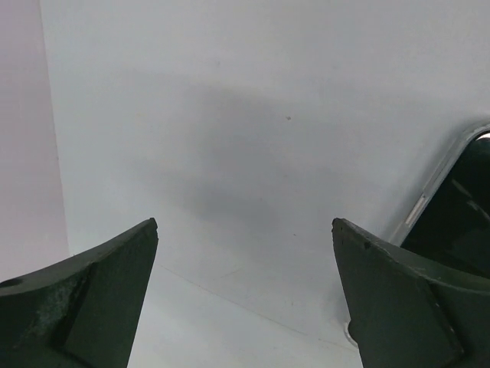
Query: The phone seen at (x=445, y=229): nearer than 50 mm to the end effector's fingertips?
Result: no
